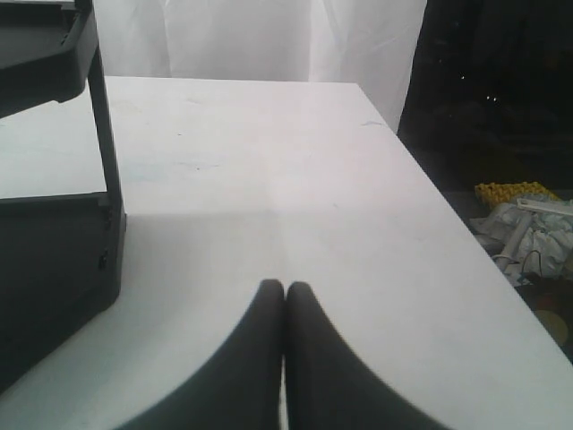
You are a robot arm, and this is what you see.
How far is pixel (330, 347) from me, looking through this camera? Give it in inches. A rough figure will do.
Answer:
I'd say 3 in.
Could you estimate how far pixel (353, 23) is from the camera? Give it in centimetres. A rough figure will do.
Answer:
About 70 cm from the camera.
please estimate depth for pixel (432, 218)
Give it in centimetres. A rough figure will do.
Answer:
The camera is 40 cm from pixel (432, 218).
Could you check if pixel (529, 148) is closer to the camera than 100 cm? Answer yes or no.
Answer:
no
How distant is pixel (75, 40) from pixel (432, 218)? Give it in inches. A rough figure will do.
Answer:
Looks like 12 in.
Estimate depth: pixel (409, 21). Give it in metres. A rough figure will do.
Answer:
0.70 m from the camera.
